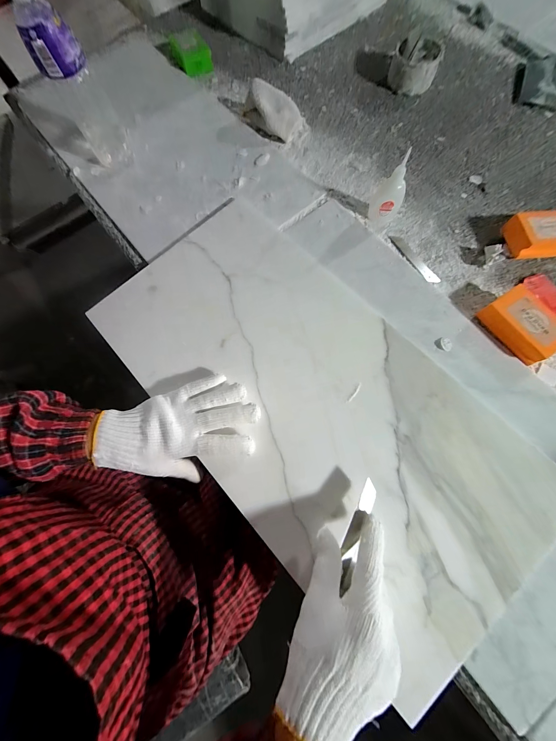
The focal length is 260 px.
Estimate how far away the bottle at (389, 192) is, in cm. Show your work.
Endpoints: (412, 148), (367, 221)
True span ≈ 12.2 cm
Span in pixels = √((412 − 367)² + (221 − 148)²) = 86 px
Depth = focal length × true span / span in pixels = 260 × 12.2 / 86 = 36.9 cm
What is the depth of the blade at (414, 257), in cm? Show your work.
Endpoints: (391, 235), (436, 284)
True span ≈ 10.1 cm
Span in pixels = √((436 − 391)² + (284 − 235)²) = 67 px
Depth = focal length × true span / span in pixels = 260 × 10.1 / 67 = 39.2 cm
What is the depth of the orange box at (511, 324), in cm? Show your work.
Endpoints: (497, 298), (555, 353)
True span ≈ 10.6 cm
Span in pixels = √((555 − 497)² + (353 − 298)²) = 80 px
Depth = focal length × true span / span in pixels = 260 × 10.6 / 80 = 34.5 cm
